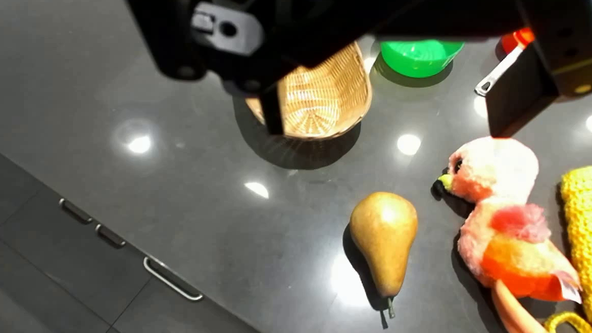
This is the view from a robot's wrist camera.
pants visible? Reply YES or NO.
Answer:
NO
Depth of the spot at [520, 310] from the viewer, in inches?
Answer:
Maybe 13.2 inches.
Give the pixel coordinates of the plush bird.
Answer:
[504, 232]
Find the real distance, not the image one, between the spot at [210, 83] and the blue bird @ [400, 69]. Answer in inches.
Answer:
I can't tell, because I don't see any blue bird.
